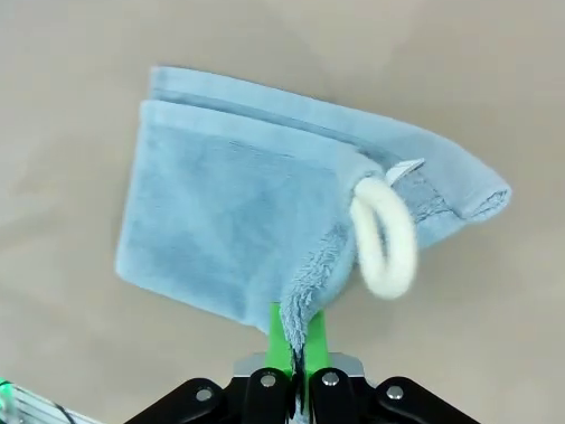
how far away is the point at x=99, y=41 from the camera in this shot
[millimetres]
296
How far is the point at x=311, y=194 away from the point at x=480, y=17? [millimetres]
197
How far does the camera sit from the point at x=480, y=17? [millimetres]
266
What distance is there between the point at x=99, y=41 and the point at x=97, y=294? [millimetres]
227
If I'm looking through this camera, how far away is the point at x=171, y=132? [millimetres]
308
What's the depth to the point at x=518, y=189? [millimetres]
294
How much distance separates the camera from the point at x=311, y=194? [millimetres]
308
